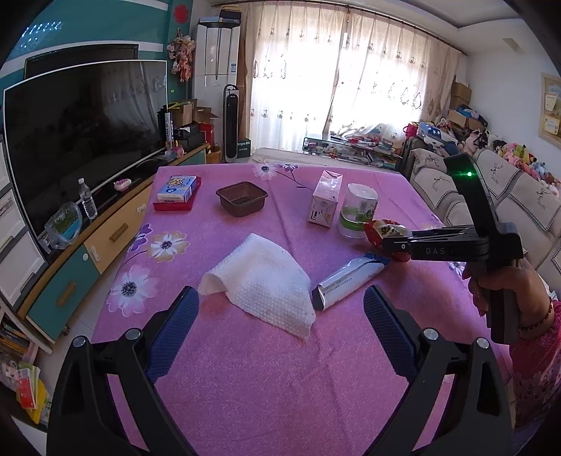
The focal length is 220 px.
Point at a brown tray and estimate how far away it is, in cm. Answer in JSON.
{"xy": [238, 195], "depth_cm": 38.1}
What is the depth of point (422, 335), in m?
0.062
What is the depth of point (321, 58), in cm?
202.8
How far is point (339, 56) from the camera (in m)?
1.972
